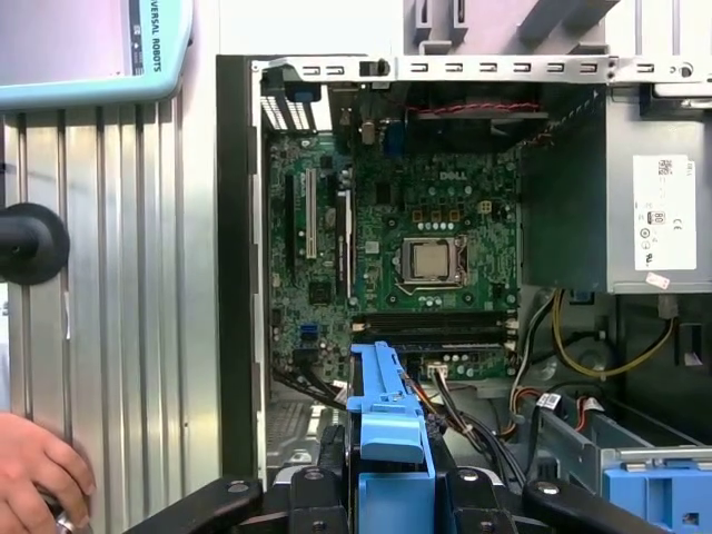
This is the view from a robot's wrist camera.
**Where along the depth axis is pixel 680,206, counting from the camera? Tell me briefly.**
The camera sees pixel 680,206 at a depth of 29.5 cm.

**How far into the scene is pixel 616,305, counting from the camera? Tell me briefly.**
Looking through the camera, pixel 616,305 is about 44.5 cm away.

**What's the camera's distance to pixel 354,92? Tell me briefly.**
In this image, the depth of pixel 354,92 is roughly 32.5 cm.

**How far into the scene is pixel 442,22, counting from the camera? Tell me briefly.**
The distance from the camera to pixel 442,22 is 43.7 cm.

**Estimate how far pixel 145,383 lies from pixel 423,396 in the physical scene. Tell me briefly.**
Going straight from pixel 423,396 to pixel 145,383 covers 28.2 cm.

**closer to camera: pixel 145,383 or pixel 576,102? Tell me briefly.**
Looking at pixel 145,383 and pixel 576,102, what sits nearer the lens is pixel 576,102.

**distance camera pixel 423,396
Tell me briefly.**
Pixel 423,396 lies at roughly 39.0 cm from the camera.

**So how far is pixel 680,206 from pixel 616,305? Tell me briefly.**
Measured point to point, pixel 680,206 and pixel 616,305 are 17.6 cm apart.

